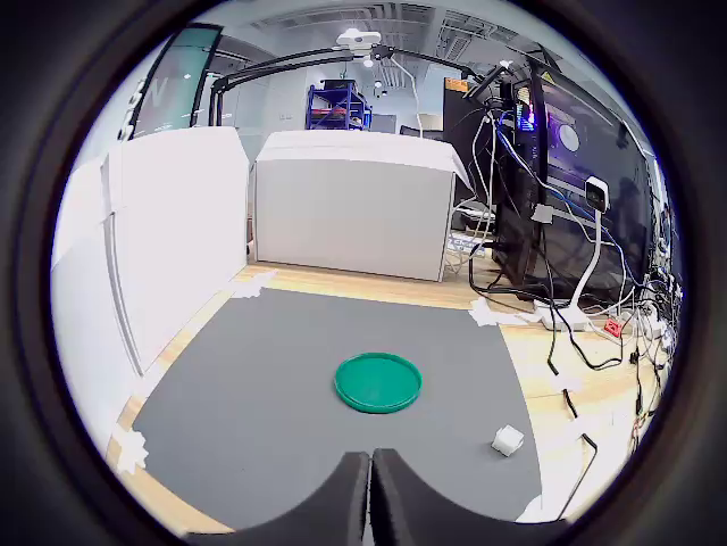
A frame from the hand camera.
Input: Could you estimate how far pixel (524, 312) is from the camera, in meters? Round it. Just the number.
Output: 0.46
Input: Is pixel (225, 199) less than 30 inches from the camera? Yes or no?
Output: Yes.
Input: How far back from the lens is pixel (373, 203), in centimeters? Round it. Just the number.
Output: 50
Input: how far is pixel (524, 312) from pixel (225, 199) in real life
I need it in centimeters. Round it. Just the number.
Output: 51
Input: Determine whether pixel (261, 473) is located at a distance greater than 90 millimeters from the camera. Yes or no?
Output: Yes.
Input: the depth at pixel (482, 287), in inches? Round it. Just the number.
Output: 21
